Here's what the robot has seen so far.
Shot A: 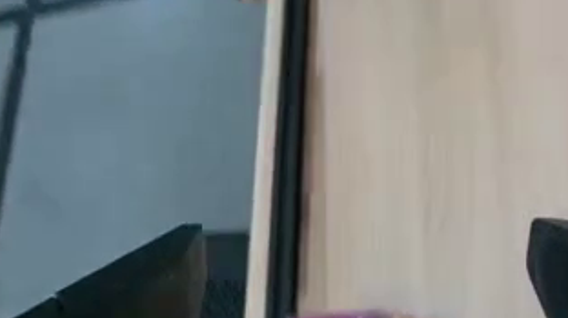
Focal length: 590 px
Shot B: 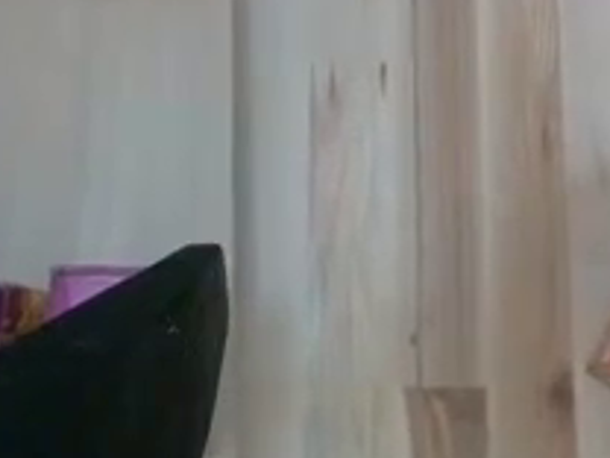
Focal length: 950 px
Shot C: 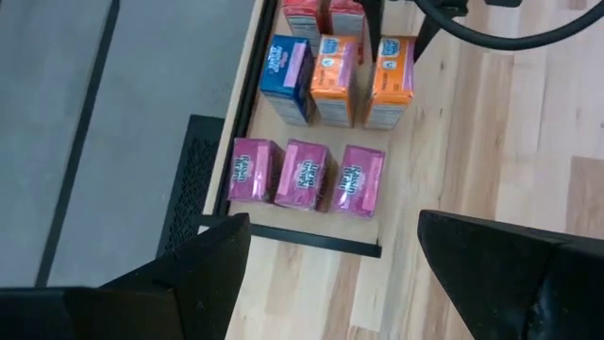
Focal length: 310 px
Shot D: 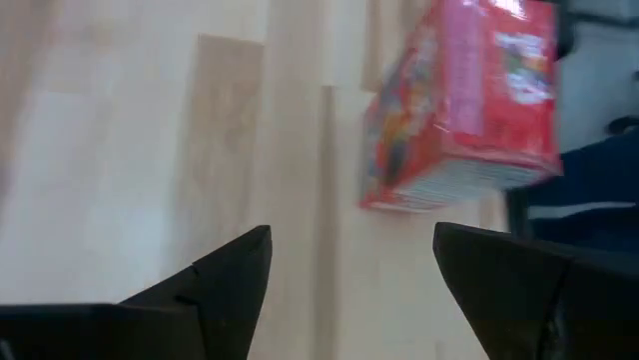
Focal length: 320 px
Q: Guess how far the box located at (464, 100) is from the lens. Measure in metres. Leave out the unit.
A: 0.12
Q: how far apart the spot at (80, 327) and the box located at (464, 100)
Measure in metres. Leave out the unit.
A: 0.12
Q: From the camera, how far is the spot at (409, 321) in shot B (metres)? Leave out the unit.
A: 0.47
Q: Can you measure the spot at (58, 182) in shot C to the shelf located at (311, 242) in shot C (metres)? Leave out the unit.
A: 1.68
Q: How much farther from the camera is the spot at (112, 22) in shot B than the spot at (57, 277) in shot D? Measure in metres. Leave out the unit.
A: 0.27
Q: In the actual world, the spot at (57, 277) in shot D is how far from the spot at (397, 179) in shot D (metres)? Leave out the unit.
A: 0.19
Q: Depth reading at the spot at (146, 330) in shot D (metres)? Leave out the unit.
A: 0.05
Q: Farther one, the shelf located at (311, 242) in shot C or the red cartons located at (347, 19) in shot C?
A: shelf
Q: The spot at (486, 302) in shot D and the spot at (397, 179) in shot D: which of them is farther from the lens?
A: spot at (397, 179) in shot D
